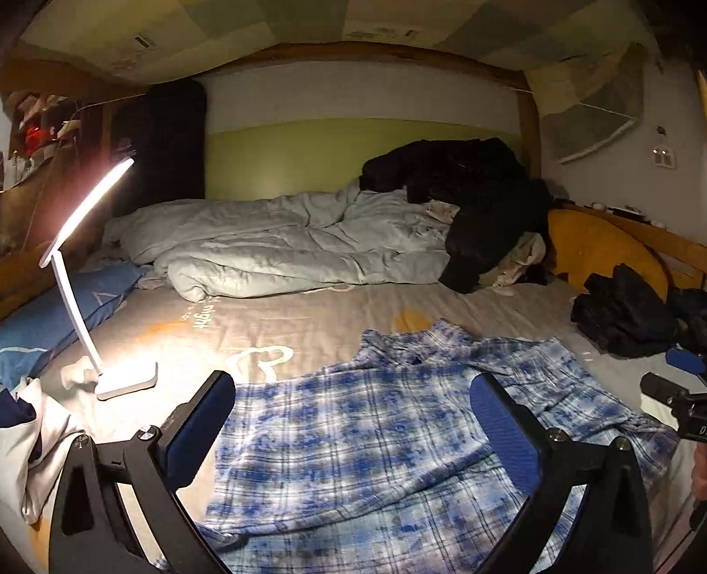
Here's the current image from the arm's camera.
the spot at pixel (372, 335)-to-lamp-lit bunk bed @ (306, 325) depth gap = 10 centimeters.
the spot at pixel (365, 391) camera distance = 33 centimeters.
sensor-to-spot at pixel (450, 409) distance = 30 centimeters.
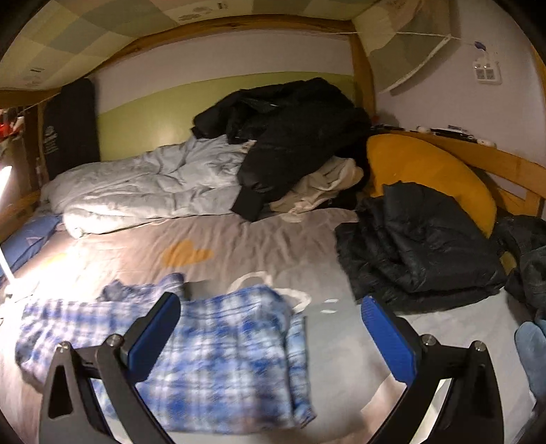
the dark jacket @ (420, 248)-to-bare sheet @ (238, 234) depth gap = 31 centimeters.
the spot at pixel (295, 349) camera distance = 21 centimeters.
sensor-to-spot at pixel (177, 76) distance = 82 centimeters.
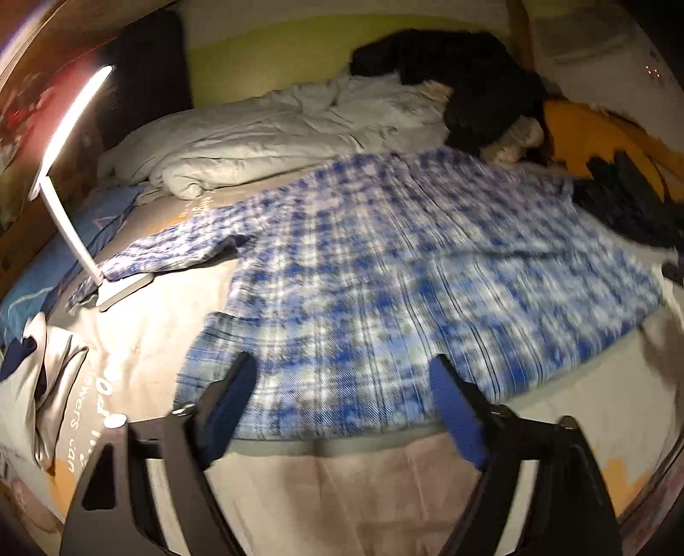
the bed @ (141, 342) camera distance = 25 centimeters.
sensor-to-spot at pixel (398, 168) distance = 53 centimeters.
